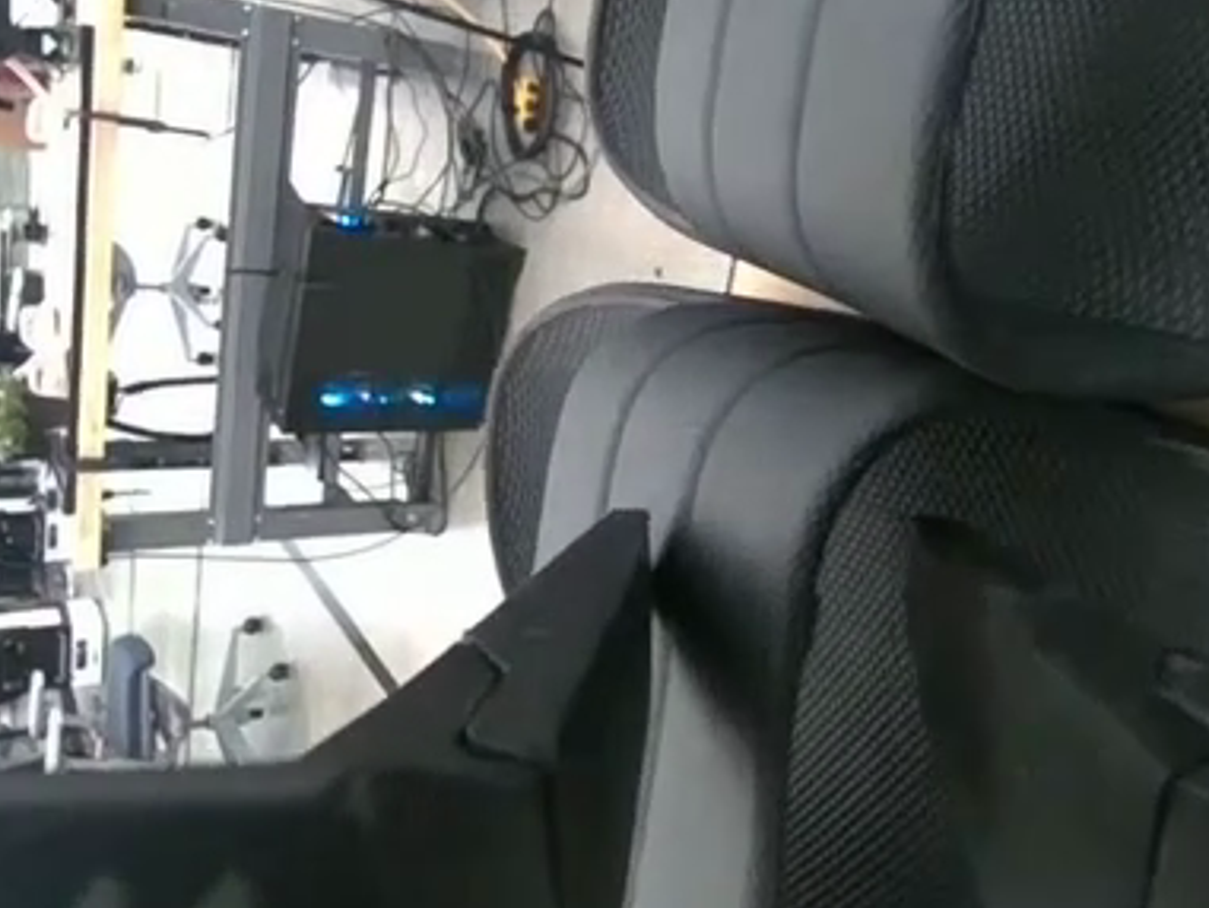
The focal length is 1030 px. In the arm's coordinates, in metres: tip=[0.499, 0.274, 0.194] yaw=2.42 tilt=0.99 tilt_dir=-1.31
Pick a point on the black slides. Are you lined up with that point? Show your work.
Black slides: pixel (1201, 96)
Spot straight below the gripper: (893, 564)
Error right in the image ≈ 0.039 m
Error up in the image ≈ 0.044 m
Image right, in the arm's axes = (cos(yaw), sin(yaw)) = (cos(2.42), sin(2.42)) = (-0.751, 0.661)
Image up, in the arm's axes = (-sin(yaw), cos(yaw)) = (-0.661, -0.751)
Move = error right * image right + error up * image up = 0.039 * (-0.751, 0.661) + 0.044 * (-0.661, -0.751) = (-0.058, -0.007) m
Target = tip + move = (0.499, 0.274) + (-0.058, -0.007) = (0.441, 0.267) m
Length of the move = sqrt((-0.058)^2 + (-0.007)^2) = 0.058 m
Lined up (within 0.02 m)? 0.058 >= 0.02, so no
